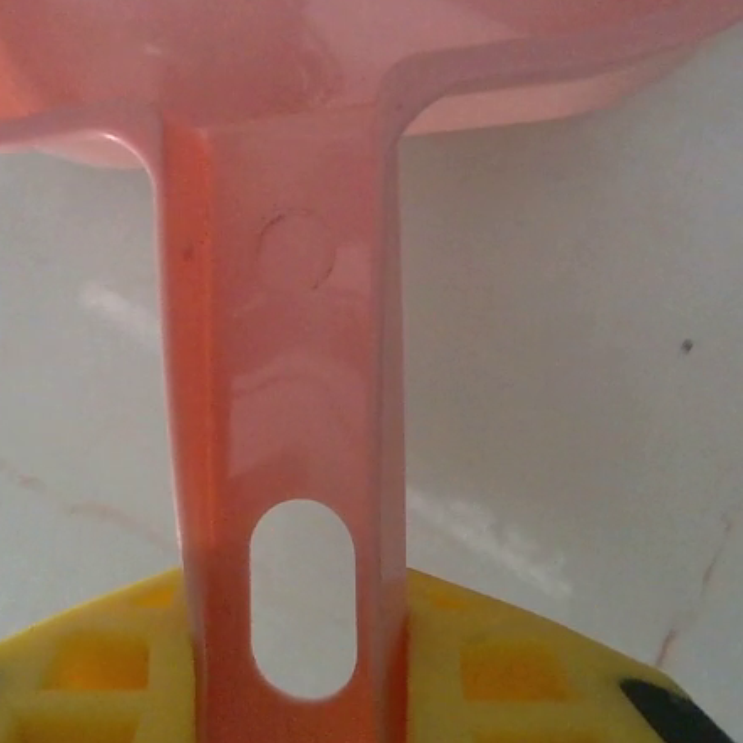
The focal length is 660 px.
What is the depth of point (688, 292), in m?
0.10
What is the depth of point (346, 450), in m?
0.07
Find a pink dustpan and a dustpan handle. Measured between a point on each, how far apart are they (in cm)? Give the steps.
Pink dustpan: pixel (261, 86), depth ~ 11.1 cm
Dustpan handle: pixel (277, 209), depth ~ 7.2 cm
Offset in the image plane ~ 3.0 cm
Depth offset = 11.1 - 7.2 = 3.9 cm
Distance = sqrt(offset in the image plane**2 + depth offset**2) = sqrt(3.0**2 + 3.9**2) = 4.9 cm
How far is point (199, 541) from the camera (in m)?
0.07
